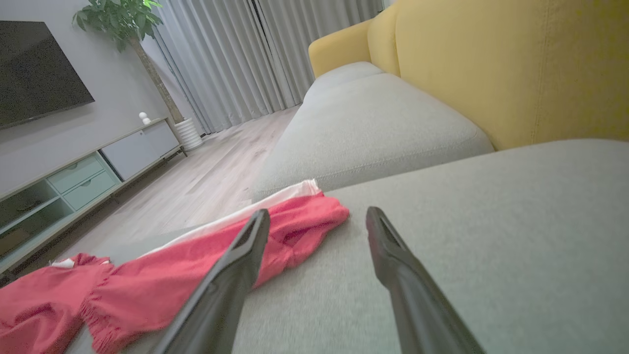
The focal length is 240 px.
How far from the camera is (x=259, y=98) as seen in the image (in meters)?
3.53

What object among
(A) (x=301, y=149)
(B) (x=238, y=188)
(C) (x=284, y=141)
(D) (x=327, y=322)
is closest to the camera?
(D) (x=327, y=322)

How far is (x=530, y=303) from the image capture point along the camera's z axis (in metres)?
0.16

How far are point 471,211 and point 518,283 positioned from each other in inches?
3.58

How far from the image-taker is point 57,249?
171.0 centimetres

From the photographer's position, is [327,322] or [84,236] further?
[84,236]

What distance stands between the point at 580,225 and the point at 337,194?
259 mm

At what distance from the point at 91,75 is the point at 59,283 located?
9.916ft

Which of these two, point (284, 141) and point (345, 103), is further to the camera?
point (345, 103)

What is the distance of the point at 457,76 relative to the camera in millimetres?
625

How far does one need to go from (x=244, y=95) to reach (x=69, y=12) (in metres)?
1.94

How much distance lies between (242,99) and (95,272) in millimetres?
3636

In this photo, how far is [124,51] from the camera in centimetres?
270.4

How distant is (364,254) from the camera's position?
0.24 meters

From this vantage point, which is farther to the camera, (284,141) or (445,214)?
(284,141)

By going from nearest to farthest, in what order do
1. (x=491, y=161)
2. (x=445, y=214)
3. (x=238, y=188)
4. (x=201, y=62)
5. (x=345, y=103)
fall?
(x=445, y=214) < (x=491, y=161) < (x=345, y=103) < (x=238, y=188) < (x=201, y=62)

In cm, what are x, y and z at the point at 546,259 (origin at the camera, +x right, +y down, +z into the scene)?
(18.0, 4.9, 18.2)

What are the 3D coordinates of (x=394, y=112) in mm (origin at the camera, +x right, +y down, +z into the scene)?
(215, -227, 651)

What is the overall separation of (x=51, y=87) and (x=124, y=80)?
87.6 centimetres

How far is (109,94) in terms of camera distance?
2.45 m

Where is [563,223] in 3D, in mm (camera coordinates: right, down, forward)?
(218, 23, 205)

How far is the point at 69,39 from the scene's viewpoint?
6.992ft

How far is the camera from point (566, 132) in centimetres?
40.1
